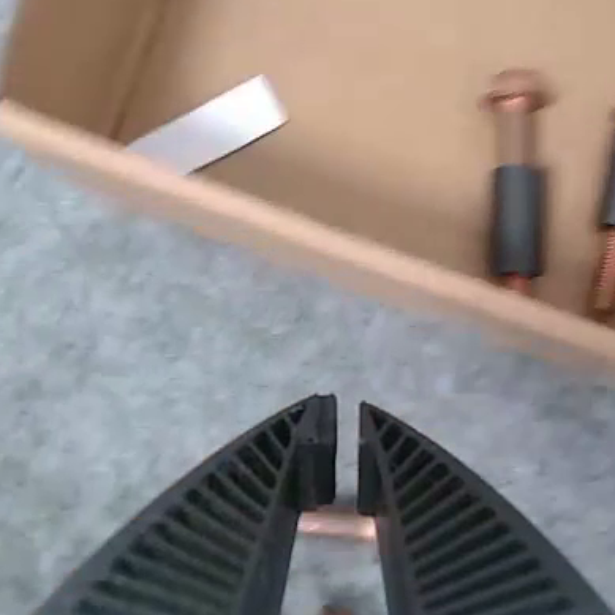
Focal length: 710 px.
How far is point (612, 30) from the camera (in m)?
0.247
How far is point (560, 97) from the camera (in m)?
0.243
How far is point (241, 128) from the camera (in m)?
0.234
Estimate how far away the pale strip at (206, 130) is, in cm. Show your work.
Actual span ≈ 1.9 cm
Endpoints: (195, 109), (221, 159)
Apparent span = √((221 - 195)² + (159 - 109)²) = 56 px
Distance from the camera = focal length · actual span / apparent span = 710 · 1.9 / 56 = 24.1 cm
